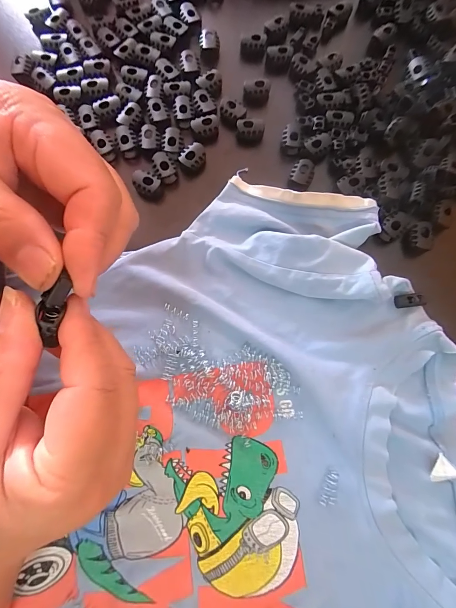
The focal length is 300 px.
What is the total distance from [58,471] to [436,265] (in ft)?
1.83

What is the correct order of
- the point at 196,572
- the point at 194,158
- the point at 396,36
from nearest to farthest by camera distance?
the point at 196,572 → the point at 194,158 → the point at 396,36

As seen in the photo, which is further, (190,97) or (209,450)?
(190,97)

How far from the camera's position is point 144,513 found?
0.18 meters

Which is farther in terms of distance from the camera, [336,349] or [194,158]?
[194,158]

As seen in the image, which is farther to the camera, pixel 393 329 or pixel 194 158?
pixel 194 158

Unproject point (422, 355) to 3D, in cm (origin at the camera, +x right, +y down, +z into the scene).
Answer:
(12.9, 3.4, 20.0)

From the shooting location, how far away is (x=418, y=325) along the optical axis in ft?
0.67

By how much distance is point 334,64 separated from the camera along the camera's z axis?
245mm

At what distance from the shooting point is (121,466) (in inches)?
4.86

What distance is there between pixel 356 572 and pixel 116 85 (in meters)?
0.38

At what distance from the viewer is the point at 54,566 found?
0.574ft

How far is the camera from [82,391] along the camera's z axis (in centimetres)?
10.8

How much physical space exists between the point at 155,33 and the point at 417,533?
16.17 inches

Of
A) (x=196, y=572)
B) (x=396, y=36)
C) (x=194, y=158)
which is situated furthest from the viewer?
(x=396, y=36)

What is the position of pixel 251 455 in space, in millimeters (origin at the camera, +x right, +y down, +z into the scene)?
(15, 95, 189)

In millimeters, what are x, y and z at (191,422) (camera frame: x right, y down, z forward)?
(-23, 75, 191)

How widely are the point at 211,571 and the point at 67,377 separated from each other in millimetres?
152

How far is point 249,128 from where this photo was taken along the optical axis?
23.2 cm

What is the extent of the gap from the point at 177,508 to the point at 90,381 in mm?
121

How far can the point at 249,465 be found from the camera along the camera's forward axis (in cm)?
18.6

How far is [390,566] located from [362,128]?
0.30 meters

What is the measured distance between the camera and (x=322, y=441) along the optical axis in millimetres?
191
